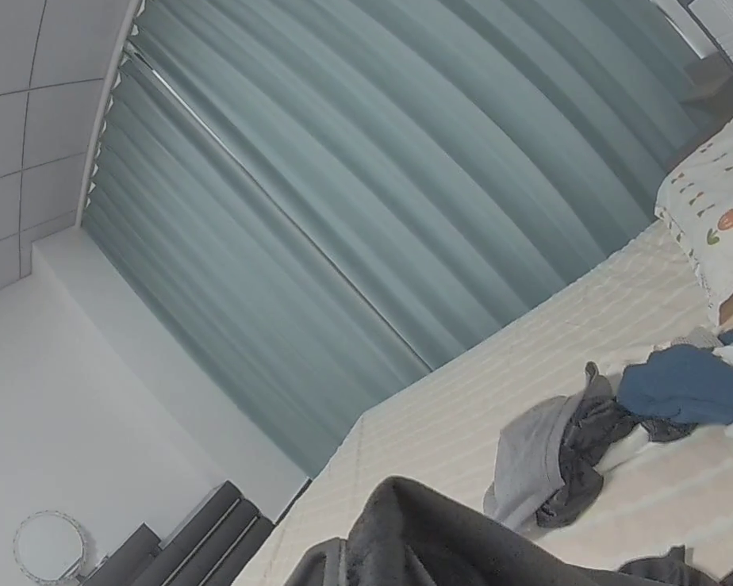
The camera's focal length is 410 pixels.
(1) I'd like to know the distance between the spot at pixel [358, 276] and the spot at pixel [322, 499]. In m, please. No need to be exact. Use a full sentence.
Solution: The distance from the spot at pixel [358, 276] to the spot at pixel [322, 499] is 1.1 meters.
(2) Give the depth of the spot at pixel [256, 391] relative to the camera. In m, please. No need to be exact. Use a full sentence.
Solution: Measured from the camera, the spot at pixel [256, 391] is 2.8 meters away.
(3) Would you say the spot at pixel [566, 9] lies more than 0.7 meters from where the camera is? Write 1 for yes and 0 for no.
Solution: 1
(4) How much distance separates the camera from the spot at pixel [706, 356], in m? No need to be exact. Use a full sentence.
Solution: Judging by eye, the spot at pixel [706, 356] is 0.4 meters from the camera.
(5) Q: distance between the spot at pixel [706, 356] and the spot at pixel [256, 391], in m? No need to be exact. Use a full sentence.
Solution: distance from the spot at pixel [706, 356] to the spot at pixel [256, 391] is roughly 2.8 meters
